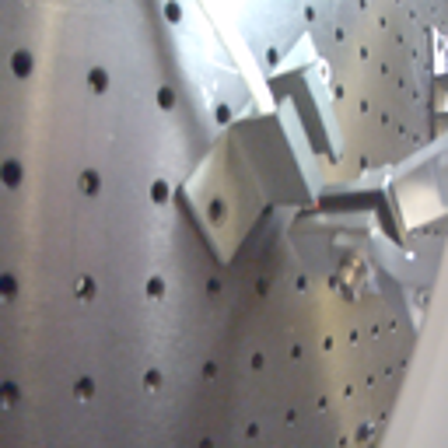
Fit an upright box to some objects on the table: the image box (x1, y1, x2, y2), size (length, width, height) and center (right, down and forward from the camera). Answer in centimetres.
gray metal bracket: [182, 35, 343, 262], [8.8, 3.0, 2.9], [2.5, -2.7, 13.8] cm

